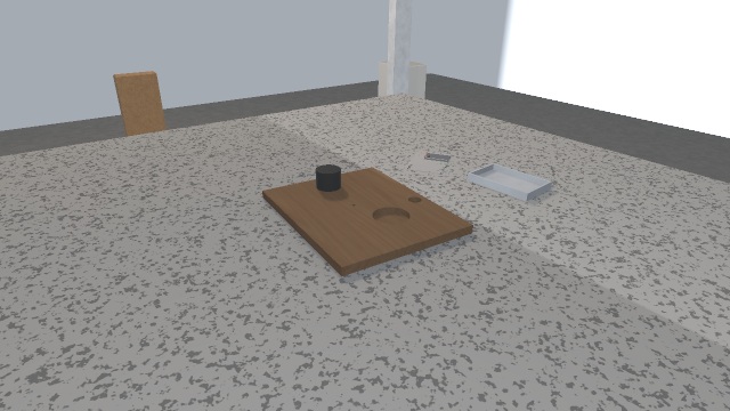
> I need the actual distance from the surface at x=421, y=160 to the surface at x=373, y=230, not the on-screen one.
9.9 inches.
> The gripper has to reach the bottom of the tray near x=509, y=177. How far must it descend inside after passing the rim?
0.3 inches.
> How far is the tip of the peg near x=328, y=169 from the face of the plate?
0.9 inches.
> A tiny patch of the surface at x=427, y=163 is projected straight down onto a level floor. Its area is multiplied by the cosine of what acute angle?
0°.
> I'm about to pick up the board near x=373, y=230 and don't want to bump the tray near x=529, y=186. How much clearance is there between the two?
3.9 inches.
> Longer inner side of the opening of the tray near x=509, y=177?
3.4 inches.
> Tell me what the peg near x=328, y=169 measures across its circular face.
1.2 inches.
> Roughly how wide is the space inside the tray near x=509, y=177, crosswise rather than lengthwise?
2.1 inches.
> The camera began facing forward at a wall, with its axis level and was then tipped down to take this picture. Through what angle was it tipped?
26°.
